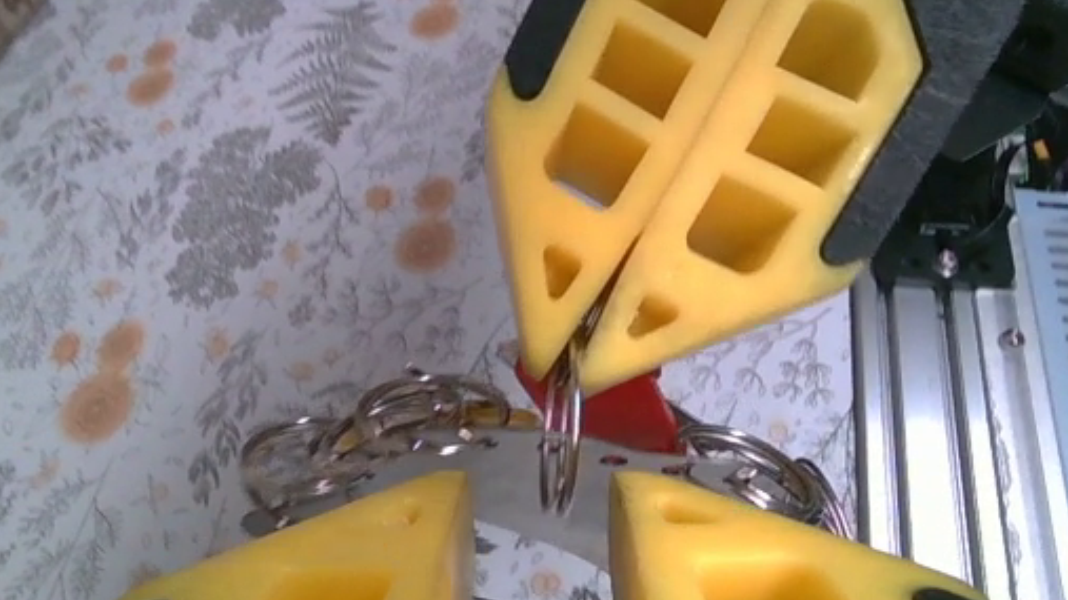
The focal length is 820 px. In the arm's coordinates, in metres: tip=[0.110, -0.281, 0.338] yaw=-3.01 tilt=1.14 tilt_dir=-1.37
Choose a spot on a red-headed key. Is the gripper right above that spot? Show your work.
Red-headed key: at (622, 411)
Where the gripper would land: below the picture
Offset right in the picture ≈ 0.010 m
Offset up in the picture ≈ 0.019 m
Picture right, in the arm's axes = (cos(yaw), sin(yaw)) = (cos(-3.01), sin(-3.01)) = (-0.991, -0.131)
Picture up, in the arm's axes = (-sin(yaw), cos(yaw)) = (0.131, -0.991)
Move = offset right · picture right + offset up · picture up = 0.010 · (-0.991, -0.131) + 0.019 · (0.131, -0.991) = (-0.007, -0.020) m
Target = tip + move = (0.110, -0.281) + (-0.007, -0.020) = (0.103, -0.301) m
Distance to move = √((-0.007)² + (-0.020)²) = 0.021 m
Lined up (within 0.02 m)? 0.021 ≥ 0.02, so no
